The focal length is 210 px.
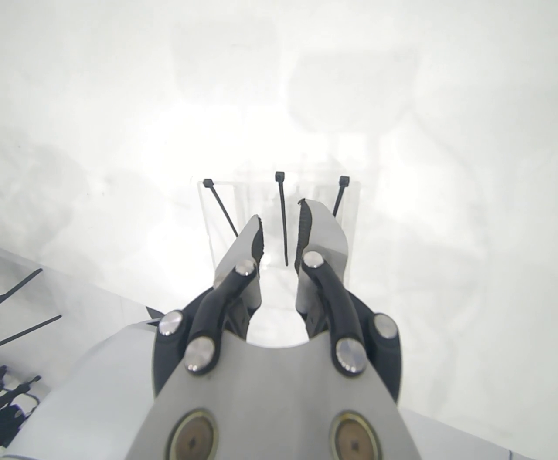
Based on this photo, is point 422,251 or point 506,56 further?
point 422,251

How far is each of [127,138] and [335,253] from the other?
0.191m

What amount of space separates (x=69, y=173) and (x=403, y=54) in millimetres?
290

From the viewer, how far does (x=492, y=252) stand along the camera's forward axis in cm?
13.9

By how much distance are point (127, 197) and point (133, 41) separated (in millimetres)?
123

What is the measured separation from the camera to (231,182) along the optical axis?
0.158 meters

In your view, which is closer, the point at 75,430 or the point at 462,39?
the point at 462,39

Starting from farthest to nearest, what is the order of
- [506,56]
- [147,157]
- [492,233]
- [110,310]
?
[110,310], [147,157], [492,233], [506,56]

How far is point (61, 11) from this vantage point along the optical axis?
13.5 cm

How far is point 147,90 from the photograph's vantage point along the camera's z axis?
0.145 meters

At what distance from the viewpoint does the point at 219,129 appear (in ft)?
0.477

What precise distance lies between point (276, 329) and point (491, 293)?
0.186m

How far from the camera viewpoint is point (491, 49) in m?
0.102

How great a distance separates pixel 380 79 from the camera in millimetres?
116

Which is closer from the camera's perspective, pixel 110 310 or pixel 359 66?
pixel 359 66

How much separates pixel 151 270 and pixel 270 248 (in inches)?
5.66

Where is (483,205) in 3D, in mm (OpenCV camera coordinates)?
(132, -8, 129)

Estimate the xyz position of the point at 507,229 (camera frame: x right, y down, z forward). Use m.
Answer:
(0.150, 0.007, 0.132)

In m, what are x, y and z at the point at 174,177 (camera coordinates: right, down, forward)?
(-0.093, -0.036, 0.167)

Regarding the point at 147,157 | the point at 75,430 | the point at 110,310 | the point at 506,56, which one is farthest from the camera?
the point at 110,310

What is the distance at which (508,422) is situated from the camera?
19.4 centimetres

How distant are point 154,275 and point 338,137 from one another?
0.231 m

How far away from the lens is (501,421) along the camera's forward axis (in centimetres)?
19.5
